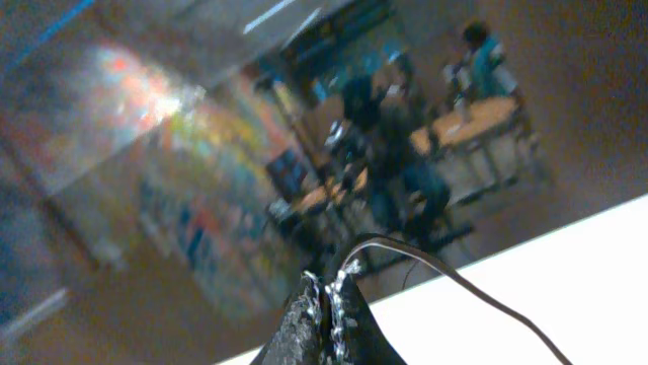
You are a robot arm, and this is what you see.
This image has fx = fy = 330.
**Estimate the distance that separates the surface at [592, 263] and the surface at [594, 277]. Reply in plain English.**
The 3D distance between the surface at [592, 263] and the surface at [594, 277] comes to 0.02 metres.

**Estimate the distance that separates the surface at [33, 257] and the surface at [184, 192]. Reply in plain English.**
The 3D distance between the surface at [33, 257] and the surface at [184, 192] comes to 0.69 metres.

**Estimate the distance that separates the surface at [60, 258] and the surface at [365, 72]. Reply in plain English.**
The 3D distance between the surface at [60, 258] and the surface at [365, 72] comes to 2.18 metres.

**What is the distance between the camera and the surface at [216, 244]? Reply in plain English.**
The camera sees the surface at [216, 244] at a depth of 1.78 metres.

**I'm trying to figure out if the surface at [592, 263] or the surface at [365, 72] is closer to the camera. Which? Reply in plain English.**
Of the surface at [592, 263] and the surface at [365, 72], nearest the camera position is the surface at [592, 263].

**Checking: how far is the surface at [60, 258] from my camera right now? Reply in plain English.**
The depth at the surface at [60, 258] is 1.22 metres.

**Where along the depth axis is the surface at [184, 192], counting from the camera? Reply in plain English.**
The estimated depth of the surface at [184, 192] from the camera is 1.75 metres.

